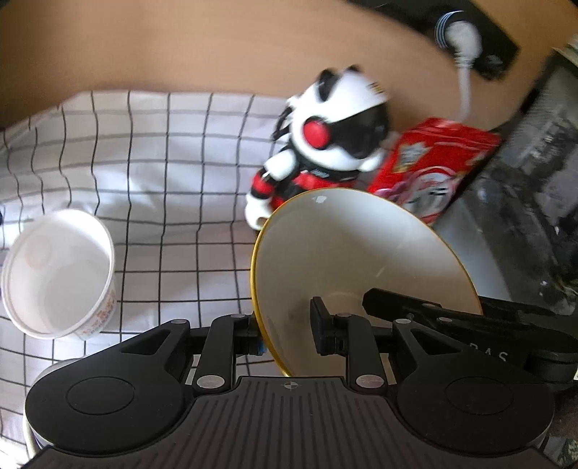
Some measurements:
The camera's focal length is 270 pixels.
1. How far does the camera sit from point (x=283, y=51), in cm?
24.6
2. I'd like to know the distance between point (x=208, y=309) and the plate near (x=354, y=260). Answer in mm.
197
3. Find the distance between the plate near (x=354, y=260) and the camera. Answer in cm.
17.7
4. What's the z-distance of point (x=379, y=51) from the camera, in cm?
25.3
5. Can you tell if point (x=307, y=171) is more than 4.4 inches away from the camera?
yes
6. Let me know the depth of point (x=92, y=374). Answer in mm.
50
